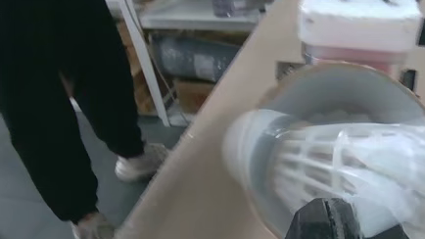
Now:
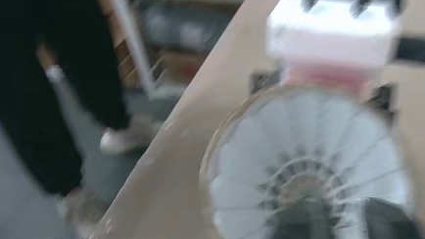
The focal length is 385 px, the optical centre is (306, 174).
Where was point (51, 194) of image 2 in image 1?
[63, 221]
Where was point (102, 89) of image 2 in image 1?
[118, 116]
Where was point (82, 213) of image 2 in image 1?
[96, 236]
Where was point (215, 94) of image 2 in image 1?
[234, 105]
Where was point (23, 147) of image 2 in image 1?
[40, 172]
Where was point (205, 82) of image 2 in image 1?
[223, 94]
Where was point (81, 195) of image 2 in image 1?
[95, 220]
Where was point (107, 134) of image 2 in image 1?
[121, 161]
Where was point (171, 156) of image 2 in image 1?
[191, 162]
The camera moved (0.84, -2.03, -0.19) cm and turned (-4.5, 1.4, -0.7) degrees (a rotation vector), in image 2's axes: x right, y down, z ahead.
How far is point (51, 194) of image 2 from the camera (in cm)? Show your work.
Same point in image 1: (63, 221)
Lens distortion: small
Without the rotation = (63, 221) rotated by (4.5, -1.4, 0.7) degrees = (51, 188)
Parallax in y = 188 − 194 = -6 px, too small to triangulate
Estimated depth ≈ 97.6 cm
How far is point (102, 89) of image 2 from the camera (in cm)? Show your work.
Same point in image 1: (118, 116)
Lens distortion: small
Without the rotation = (118, 116) rotated by (4.5, -1.4, 0.7) degrees = (104, 81)
Parallax in y = 81 − 89 = -8 px, too small to triangulate
Estimated depth ≈ 106.5 cm
